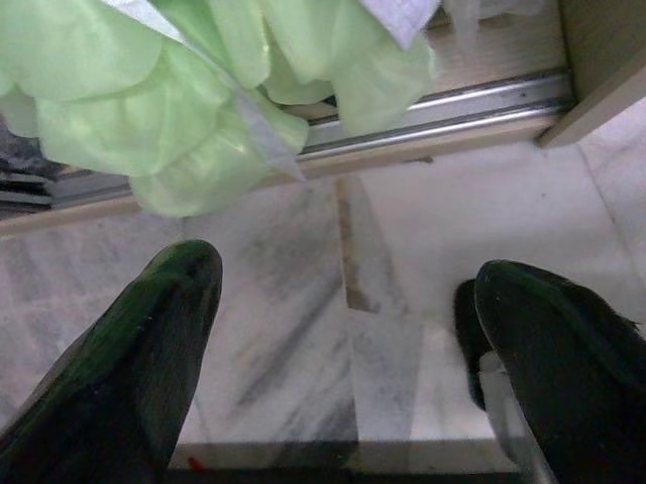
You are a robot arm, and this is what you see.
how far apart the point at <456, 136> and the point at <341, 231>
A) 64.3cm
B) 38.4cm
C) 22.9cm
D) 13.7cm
C
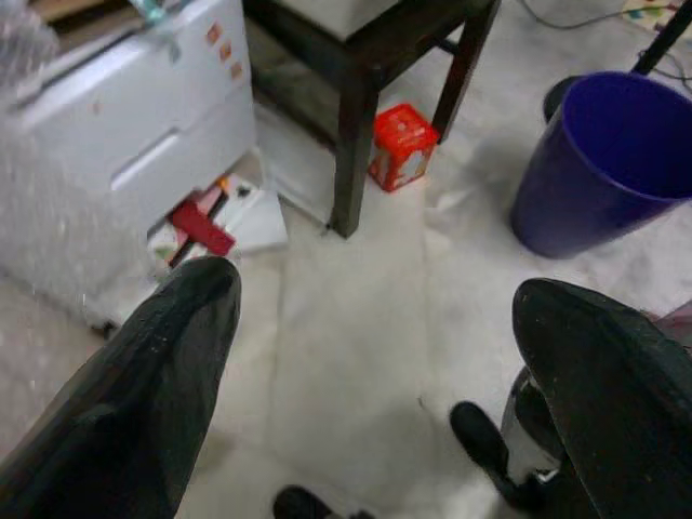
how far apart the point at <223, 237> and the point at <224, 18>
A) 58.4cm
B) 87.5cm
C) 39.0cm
C
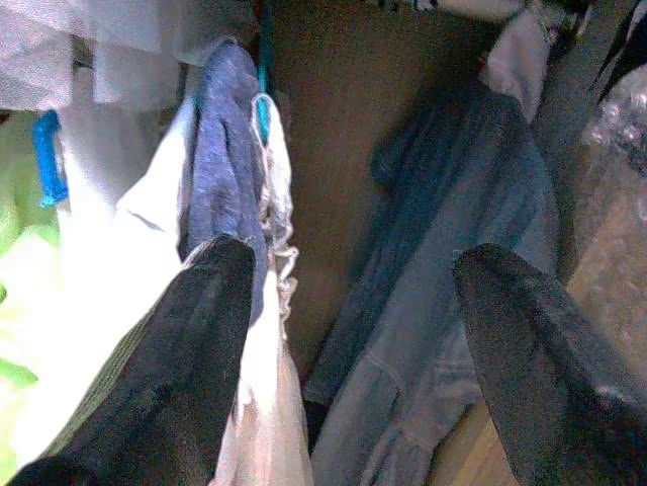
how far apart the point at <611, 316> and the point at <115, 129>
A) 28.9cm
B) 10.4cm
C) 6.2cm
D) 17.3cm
A
